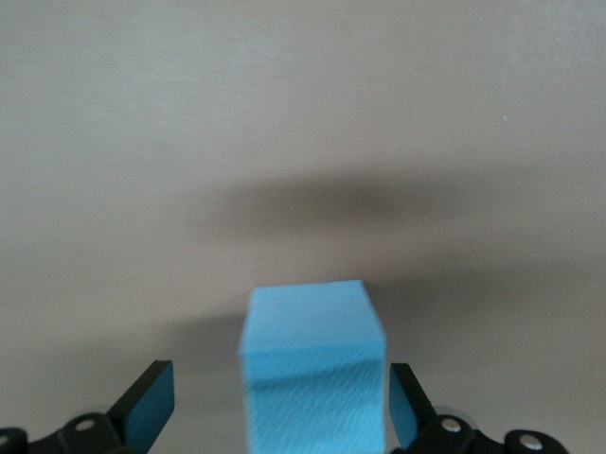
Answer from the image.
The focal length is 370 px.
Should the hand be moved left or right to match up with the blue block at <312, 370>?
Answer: right
